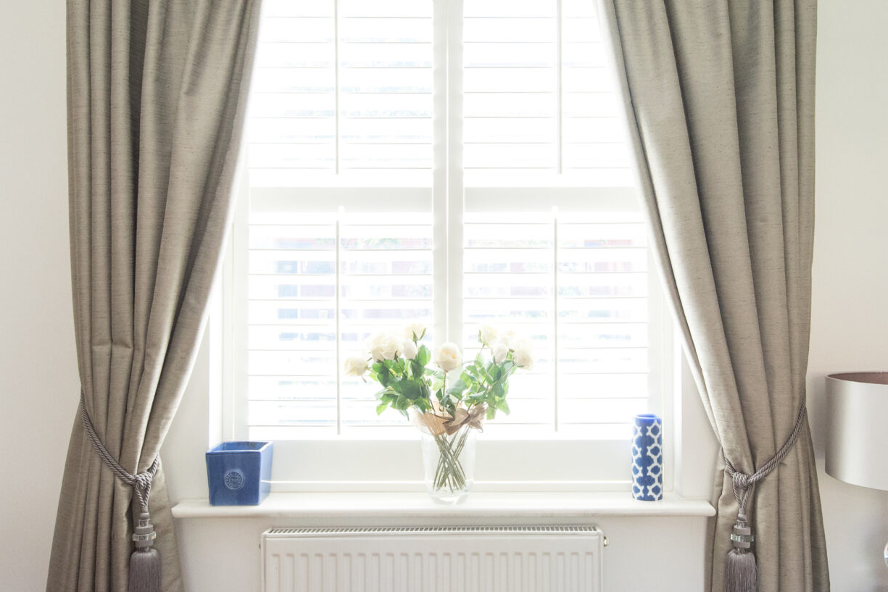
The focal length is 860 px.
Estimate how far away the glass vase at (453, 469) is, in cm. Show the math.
Edges: (450, 434), (450, 503)
Physical size ≈ 18.5 cm
Apparent size = 503 − 434 = 69 px
Depth = focal length × physical size ÷ apparent size = 860 × 18.5 ÷ 69 = 230.6 cm
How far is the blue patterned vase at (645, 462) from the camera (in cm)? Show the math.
Edges: (647, 412), (646, 501)
Physical size ≈ 23.7 cm
Apparent size = √((647 − 646)² + (501 − 412)²) = 89 px
Depth = focal length × physical size ÷ apparent size = 860 × 23.7 ÷ 89 = 229.0 cm
